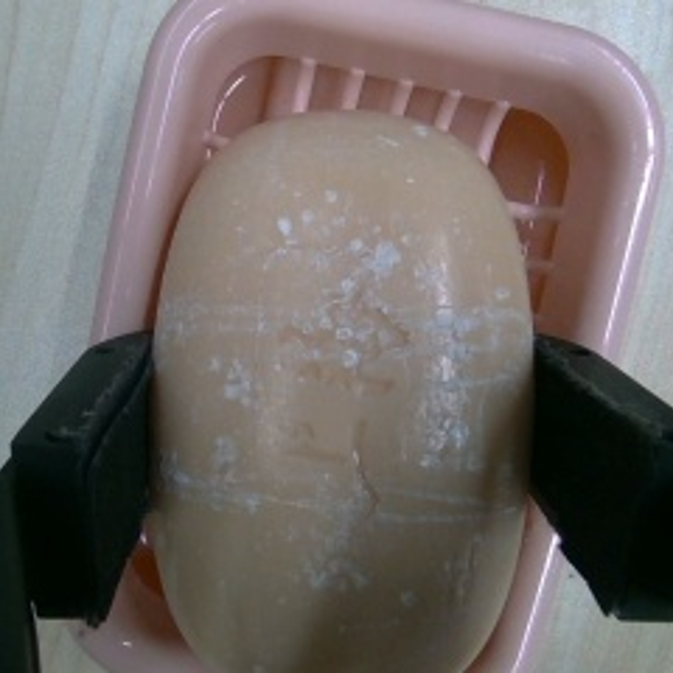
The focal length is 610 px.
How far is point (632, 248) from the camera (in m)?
0.100
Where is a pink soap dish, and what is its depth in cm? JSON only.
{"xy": [514, 79], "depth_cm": 10.5}
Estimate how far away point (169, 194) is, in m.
0.104
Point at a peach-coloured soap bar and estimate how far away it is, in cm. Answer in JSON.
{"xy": [343, 391], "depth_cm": 7.1}
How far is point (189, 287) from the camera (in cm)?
7.7
